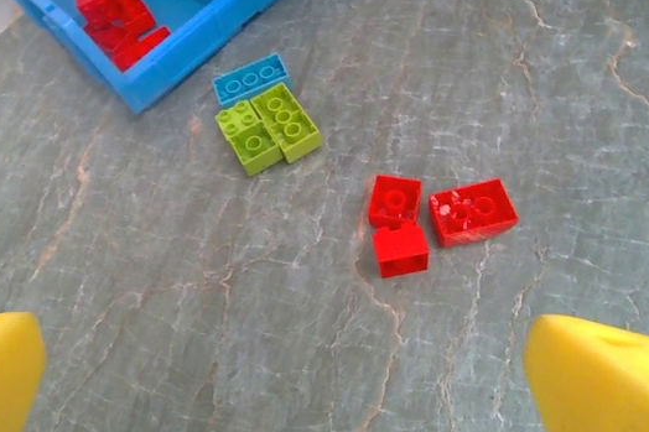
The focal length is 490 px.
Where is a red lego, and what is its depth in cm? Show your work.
Pixel: (442, 217)
Edges: (434, 222), (512, 203)
Span in the image = sqrt((512 - 434)**2 + (222 - 203)**2) = 80 px
Physical span ~ 5.1 cm
Depth = focal length * physical span / span in the image = 490 * 5.1 / 80 = 31.2 cm
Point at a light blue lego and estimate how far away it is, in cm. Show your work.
Pixel: (250, 81)
Edges: (216, 91), (286, 68)
Span in the image = sqrt((286 - 216)**2 + (91 - 68)**2) = 74 px
Physical span ~ 6.6 cm
Depth = focal length * physical span / span in the image = 490 * 6.6 / 74 = 43.7 cm
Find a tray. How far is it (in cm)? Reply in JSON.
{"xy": [183, 62], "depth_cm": 44.2}
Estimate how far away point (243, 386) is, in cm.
31.0
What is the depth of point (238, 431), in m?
0.297
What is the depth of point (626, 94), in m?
0.354
